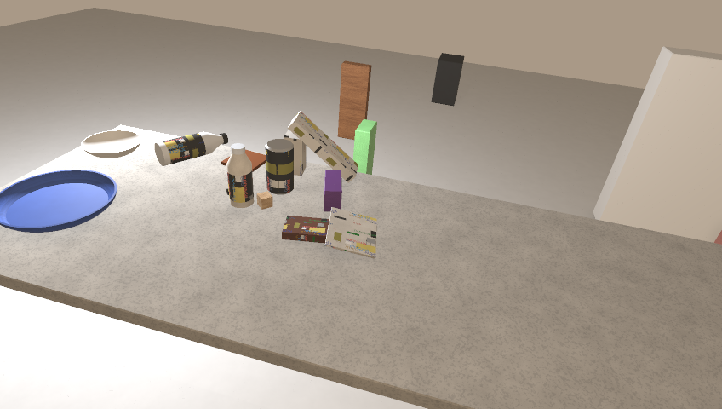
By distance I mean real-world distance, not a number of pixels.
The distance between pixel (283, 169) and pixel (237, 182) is 11.2cm.
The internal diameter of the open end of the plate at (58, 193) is 22.5cm.
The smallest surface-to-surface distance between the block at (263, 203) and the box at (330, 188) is 11.9cm.
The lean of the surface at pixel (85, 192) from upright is 90°.
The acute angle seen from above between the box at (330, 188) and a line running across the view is 87°.
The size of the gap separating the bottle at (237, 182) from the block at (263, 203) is 0.9cm.
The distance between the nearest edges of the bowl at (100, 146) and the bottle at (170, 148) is 5.4cm.
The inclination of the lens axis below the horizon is 33°.
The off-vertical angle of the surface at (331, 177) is 90°.
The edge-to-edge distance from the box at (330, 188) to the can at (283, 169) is 7.6cm.
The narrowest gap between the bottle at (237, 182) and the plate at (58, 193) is 24.0cm.
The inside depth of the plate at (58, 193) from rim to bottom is 2.4cm.
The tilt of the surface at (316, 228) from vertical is 90°.
